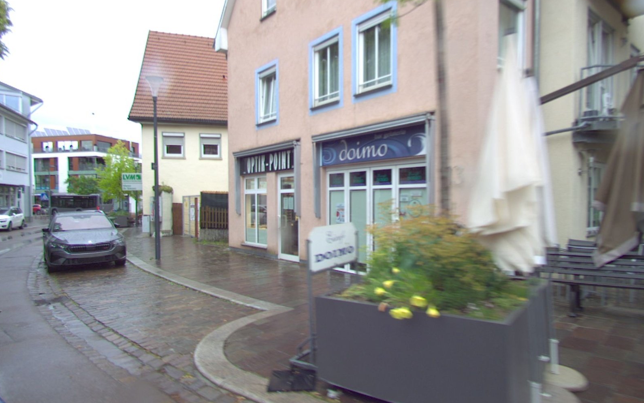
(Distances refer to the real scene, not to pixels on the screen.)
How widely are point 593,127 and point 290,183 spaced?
6579mm

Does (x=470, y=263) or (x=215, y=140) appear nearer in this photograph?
(x=470, y=263)

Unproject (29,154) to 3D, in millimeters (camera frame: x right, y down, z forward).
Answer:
(-26912, -4177, 37221)

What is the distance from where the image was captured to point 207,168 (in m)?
21.4

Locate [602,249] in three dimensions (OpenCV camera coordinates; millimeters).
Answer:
(5499, 918, 7940)

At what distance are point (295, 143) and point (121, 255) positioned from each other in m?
5.31

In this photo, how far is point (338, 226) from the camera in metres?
9.19

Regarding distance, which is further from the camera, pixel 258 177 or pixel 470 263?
pixel 258 177

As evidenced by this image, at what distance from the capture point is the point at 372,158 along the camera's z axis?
8096 millimetres

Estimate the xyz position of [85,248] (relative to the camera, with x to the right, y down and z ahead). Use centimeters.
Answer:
(-579, 111, 986)

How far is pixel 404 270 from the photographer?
370 centimetres

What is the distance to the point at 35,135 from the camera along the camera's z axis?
4387 centimetres

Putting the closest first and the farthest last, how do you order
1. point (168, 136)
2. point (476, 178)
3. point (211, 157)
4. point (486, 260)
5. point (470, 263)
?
1. point (486, 260)
2. point (470, 263)
3. point (476, 178)
4. point (168, 136)
5. point (211, 157)

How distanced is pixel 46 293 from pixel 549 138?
34.3ft

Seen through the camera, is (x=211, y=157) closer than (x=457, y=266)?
No

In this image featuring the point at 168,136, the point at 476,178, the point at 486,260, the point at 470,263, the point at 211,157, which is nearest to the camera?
the point at 486,260

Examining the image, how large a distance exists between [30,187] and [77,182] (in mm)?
27155

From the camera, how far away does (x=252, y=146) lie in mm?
11902

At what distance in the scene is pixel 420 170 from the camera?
24.2 feet

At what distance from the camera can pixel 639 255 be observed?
9.54 metres

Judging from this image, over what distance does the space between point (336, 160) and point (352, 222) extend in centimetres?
137

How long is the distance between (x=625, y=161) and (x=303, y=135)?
7.19 meters

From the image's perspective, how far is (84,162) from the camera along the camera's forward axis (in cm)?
6772
